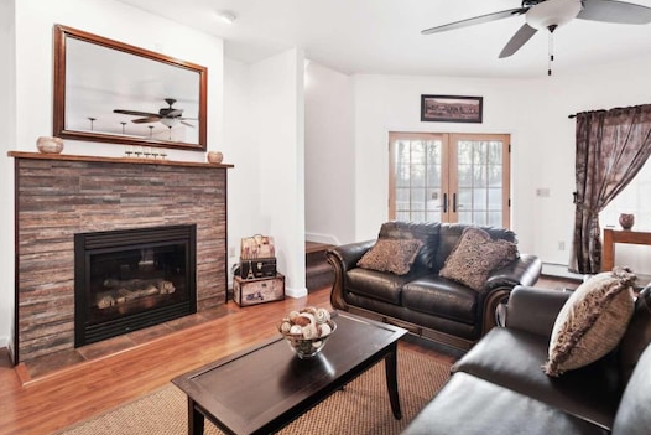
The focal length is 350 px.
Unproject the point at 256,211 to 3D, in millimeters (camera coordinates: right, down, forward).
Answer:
(-844, -81, 4435)

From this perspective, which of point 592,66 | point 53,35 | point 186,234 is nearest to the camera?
point 53,35

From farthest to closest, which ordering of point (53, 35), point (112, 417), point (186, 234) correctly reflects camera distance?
point (186, 234), point (53, 35), point (112, 417)

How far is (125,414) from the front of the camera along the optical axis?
2018mm

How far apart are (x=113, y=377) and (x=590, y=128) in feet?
18.5

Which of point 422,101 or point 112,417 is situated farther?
point 422,101

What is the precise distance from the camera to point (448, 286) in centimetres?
258

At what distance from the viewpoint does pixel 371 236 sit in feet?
16.4

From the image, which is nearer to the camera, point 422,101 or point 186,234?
point 186,234

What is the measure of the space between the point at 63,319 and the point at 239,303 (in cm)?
144

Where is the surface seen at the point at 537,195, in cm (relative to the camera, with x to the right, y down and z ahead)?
(311, -33, 483)

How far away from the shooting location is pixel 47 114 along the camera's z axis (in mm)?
2746

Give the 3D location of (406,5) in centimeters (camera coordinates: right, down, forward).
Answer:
(71, -184, 293)

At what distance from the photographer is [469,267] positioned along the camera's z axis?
104 inches

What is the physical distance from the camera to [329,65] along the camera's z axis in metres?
4.49

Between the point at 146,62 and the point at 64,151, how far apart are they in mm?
1040

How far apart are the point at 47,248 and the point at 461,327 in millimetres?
3067

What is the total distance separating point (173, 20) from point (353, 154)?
2.59 metres

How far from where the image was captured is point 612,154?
4102mm

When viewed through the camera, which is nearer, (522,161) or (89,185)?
(89,185)

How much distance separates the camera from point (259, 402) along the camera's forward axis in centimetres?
134

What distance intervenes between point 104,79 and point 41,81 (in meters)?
0.41

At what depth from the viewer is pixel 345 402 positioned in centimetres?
204
